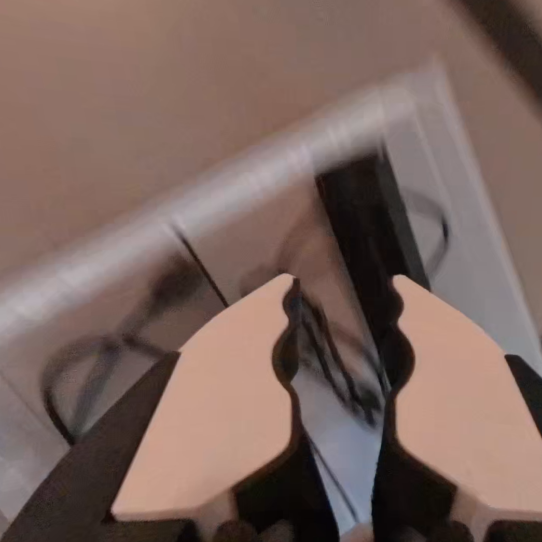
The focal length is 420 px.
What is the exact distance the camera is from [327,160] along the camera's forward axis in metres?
0.276

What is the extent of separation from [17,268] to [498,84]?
35.2cm

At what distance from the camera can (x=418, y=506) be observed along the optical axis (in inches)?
2.55

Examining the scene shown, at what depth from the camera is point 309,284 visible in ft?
0.988

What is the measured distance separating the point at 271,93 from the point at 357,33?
0.073 metres

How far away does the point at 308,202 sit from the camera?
0.966 feet

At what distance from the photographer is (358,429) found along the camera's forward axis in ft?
1.039

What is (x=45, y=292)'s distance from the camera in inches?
10.72

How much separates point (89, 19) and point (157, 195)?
0.317 feet

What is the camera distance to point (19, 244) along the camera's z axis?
271 mm

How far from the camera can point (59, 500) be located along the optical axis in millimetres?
68

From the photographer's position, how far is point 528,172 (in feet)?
1.060

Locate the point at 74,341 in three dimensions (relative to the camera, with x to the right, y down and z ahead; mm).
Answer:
(-115, 45, 280)

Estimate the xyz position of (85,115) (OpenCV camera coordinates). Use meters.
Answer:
(-0.099, -0.086, 0.270)

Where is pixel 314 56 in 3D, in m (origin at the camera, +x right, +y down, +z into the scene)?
(0.033, -0.139, 0.287)
